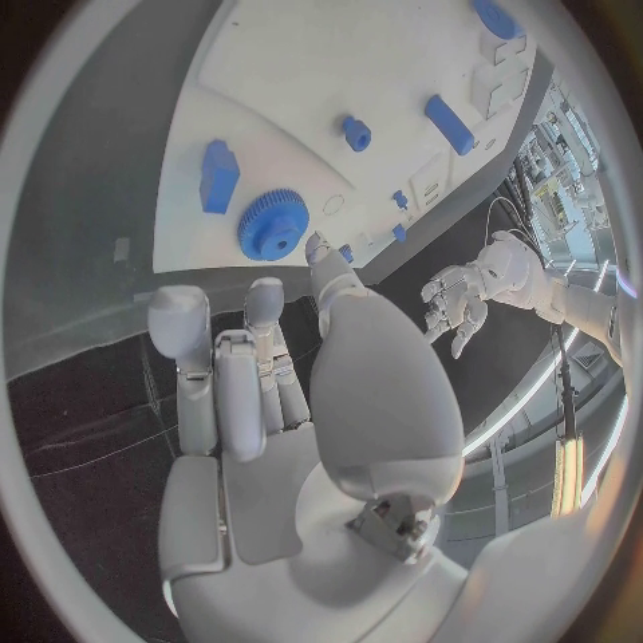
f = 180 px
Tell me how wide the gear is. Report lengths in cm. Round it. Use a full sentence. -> The gear measures 5 centimeters across.
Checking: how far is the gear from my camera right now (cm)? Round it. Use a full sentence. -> Along the camera's viewing axis, the gear is 12 centimeters out.
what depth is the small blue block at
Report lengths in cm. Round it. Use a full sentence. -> As far as I can tell, the small blue block is 6 centimeters from the camera.
